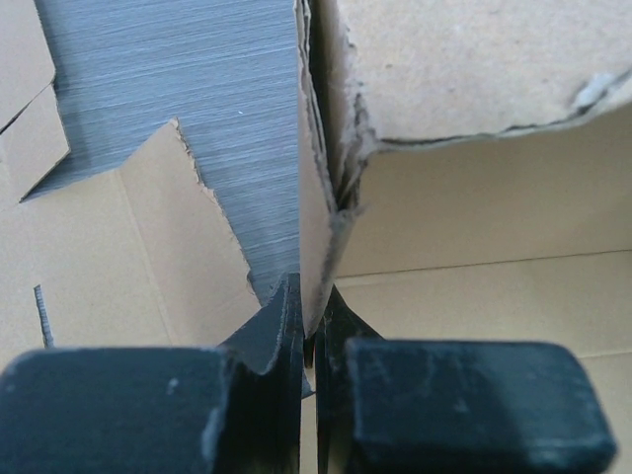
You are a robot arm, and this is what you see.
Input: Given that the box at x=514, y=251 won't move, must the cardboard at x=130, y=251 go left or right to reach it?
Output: right
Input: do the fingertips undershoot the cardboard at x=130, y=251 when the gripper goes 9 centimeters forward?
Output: nope
